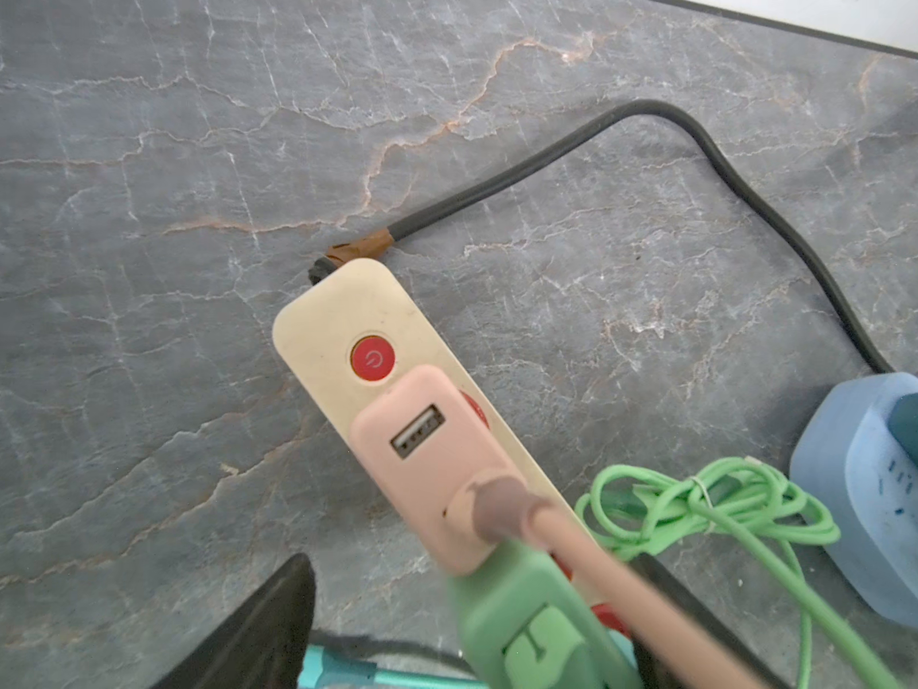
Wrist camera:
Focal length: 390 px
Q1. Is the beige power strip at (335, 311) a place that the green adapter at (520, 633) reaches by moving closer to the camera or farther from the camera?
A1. farther

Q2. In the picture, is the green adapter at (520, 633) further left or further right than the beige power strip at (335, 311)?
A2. right

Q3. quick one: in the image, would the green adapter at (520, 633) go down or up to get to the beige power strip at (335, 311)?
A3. up

